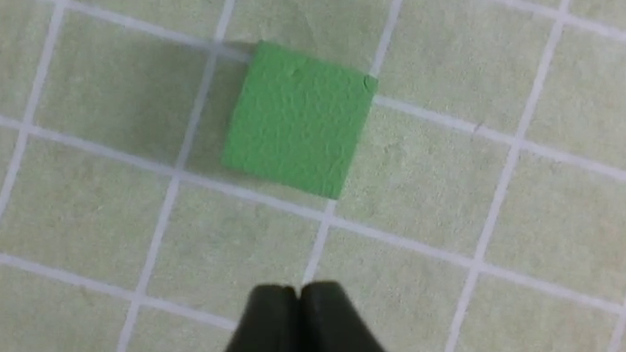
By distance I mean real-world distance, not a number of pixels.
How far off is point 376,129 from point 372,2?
3.9 cm

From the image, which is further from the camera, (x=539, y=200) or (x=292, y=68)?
(x=539, y=200)

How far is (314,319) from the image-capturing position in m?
0.102

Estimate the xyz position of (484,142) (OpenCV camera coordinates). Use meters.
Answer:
(0.053, -0.010, 0.258)

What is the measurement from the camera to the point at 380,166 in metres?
0.257

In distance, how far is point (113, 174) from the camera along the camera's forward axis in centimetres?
25.2

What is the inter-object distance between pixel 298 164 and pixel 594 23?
0.348 feet

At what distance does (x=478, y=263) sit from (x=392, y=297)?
2.9 cm

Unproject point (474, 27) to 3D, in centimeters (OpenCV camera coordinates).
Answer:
(4.9, -4.6, 25.4)

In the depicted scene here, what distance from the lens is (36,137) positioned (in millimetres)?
249

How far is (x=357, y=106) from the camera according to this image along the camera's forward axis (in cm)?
21.9

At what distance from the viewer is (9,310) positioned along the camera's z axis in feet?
0.836

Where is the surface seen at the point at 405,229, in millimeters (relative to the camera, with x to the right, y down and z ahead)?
(29, 17, 260)

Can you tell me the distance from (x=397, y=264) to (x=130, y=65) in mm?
104

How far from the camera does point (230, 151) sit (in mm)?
219

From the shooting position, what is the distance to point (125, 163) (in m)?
0.252

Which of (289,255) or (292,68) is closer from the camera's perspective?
(292,68)

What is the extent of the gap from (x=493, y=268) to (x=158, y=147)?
0.364ft

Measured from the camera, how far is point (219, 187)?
0.836 feet

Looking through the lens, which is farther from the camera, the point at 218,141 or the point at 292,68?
the point at 218,141

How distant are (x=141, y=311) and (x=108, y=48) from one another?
83 mm
